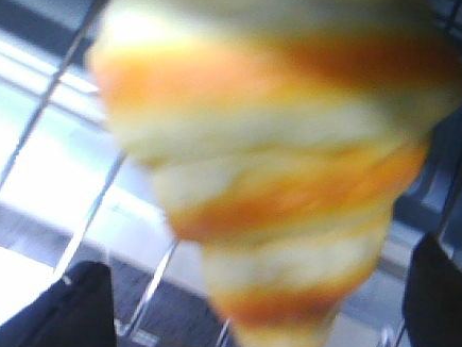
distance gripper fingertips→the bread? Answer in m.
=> 0.038 metres
